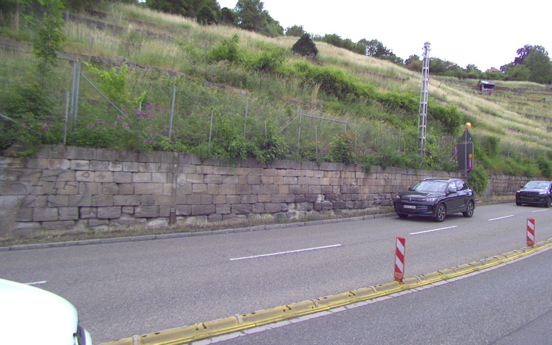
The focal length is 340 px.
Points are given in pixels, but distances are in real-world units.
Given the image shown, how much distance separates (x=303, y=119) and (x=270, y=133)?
204 inches

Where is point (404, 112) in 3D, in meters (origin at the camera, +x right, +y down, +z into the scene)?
(9.87, -4.42, 25.71)

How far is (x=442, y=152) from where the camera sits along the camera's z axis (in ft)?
72.9

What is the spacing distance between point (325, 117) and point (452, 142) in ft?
30.8

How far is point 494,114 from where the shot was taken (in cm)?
4997

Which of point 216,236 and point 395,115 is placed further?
point 395,115

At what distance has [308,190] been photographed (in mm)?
12487

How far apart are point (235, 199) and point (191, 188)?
1.44m

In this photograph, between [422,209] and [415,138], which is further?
[415,138]

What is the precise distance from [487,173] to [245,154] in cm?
2056

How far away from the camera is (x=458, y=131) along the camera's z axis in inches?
931

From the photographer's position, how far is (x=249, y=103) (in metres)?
15.3

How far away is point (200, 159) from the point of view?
1030 centimetres

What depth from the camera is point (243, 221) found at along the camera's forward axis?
10.8 m

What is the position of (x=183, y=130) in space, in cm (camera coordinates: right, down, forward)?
(-309, -133, 1151)

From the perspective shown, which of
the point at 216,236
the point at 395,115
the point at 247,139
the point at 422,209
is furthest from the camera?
the point at 395,115

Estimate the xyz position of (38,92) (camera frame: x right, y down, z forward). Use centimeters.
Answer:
(-620, -201, 922)

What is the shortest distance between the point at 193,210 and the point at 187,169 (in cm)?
119

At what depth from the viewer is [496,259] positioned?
255 inches

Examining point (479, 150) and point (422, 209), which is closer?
point (422, 209)

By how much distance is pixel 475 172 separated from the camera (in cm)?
2273

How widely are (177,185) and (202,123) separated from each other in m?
3.19

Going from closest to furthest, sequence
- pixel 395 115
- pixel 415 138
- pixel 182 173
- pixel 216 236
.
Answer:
pixel 216 236, pixel 182 173, pixel 415 138, pixel 395 115
